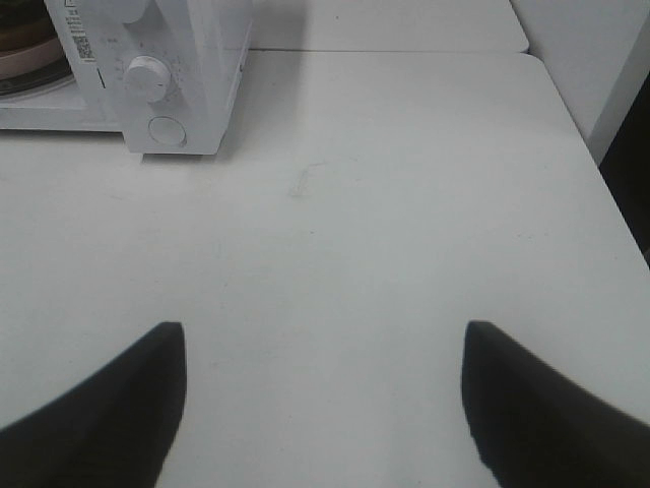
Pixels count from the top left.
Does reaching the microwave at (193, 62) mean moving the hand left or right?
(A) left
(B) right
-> A
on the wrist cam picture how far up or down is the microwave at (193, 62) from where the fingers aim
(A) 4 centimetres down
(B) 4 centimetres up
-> B
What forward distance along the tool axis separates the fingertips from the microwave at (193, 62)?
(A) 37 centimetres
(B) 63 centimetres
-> A
